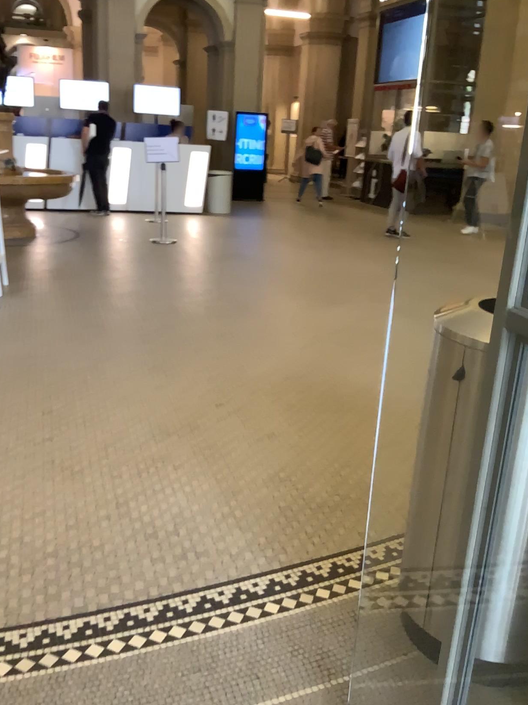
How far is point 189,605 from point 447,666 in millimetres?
915

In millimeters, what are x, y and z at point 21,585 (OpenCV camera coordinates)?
(-790, 760, 2238)

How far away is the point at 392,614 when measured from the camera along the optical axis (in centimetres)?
222

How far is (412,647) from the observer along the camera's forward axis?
6.84 feet

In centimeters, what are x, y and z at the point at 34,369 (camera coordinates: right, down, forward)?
(-139, 10, 414)

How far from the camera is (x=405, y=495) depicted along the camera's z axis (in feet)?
9.42

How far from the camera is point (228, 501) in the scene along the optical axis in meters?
2.82

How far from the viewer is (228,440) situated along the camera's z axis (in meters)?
3.38

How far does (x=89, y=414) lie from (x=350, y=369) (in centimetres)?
173

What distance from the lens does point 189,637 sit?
6.78 ft

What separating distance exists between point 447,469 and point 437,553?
0.38 m

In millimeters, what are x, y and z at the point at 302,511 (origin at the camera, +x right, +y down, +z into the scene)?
(154, 641, 2784)

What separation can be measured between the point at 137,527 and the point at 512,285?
1793 mm

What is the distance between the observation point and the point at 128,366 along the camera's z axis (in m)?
4.30

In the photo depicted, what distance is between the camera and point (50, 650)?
198cm

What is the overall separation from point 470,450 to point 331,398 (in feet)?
7.81

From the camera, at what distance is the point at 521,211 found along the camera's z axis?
1.25 meters

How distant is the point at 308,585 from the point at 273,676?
17.2 inches
